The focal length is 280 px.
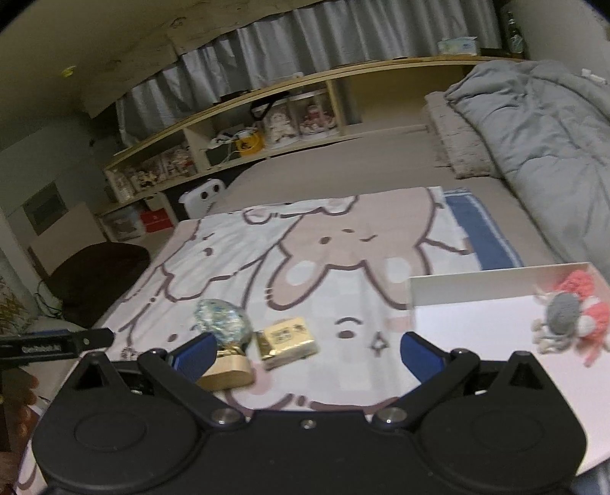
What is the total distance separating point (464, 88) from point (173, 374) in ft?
2.87

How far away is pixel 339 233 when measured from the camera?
0.56 m

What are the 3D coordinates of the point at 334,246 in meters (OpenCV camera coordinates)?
(0.044, -0.032, 0.529)

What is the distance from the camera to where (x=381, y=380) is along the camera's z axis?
0.30 m

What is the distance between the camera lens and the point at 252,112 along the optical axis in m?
1.10

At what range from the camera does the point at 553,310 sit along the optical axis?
0.25m

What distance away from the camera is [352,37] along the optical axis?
101.7 centimetres

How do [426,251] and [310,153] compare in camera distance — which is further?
[310,153]

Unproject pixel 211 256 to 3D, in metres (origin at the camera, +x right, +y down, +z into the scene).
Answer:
(-0.225, -0.016, 0.614)

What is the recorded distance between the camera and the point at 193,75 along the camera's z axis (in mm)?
1204

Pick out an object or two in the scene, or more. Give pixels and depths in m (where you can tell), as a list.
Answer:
- grey duvet [553,125]
- white tray [476,289]: 0.330 m
- small yellow box [288,337]: 0.358 m

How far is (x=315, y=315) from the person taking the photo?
0.41 m

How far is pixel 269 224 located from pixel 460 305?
46.1 centimetres

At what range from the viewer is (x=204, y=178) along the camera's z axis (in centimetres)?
128.9

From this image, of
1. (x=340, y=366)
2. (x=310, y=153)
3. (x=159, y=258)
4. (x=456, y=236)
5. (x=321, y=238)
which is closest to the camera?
(x=340, y=366)

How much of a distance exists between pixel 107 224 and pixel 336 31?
6.080 feet

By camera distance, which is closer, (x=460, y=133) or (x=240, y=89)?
(x=460, y=133)

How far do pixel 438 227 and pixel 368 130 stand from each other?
0.80 metres
